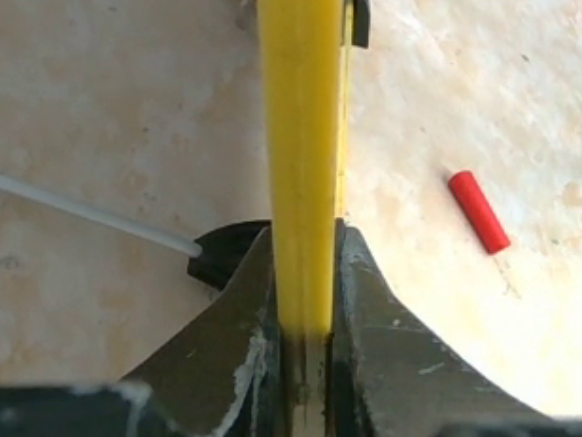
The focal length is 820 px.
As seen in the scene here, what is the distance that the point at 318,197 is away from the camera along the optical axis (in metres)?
0.082

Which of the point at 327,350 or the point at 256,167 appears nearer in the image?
the point at 327,350

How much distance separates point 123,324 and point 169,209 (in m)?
0.049

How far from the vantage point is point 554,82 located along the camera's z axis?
0.543m

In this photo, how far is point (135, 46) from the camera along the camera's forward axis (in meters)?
0.312

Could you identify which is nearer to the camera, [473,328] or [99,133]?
[99,133]

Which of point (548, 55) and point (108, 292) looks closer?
point (108, 292)

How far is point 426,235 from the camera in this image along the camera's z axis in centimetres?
36.9

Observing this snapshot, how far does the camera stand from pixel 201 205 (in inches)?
11.61

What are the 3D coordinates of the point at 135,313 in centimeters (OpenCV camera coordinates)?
(-4.8, 2.9, 25.7)

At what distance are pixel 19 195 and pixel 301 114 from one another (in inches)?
7.82

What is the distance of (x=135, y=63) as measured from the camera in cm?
30.7

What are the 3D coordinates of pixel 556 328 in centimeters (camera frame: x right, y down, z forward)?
(12.8, 5.2, 39.8)

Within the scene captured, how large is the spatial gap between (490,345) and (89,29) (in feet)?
0.697

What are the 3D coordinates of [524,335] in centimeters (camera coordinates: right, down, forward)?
(10.7, 5.3, 37.8)

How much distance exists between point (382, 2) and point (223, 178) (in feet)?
0.634

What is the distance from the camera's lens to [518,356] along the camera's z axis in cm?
36.8

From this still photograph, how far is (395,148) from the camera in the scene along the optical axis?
38.8 cm

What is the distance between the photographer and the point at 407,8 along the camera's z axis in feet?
1.530

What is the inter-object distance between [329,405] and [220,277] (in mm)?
165

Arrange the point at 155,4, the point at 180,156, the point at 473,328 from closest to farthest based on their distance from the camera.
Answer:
the point at 180,156, the point at 155,4, the point at 473,328

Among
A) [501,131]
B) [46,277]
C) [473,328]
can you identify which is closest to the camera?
[46,277]

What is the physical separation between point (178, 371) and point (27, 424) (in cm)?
5.6
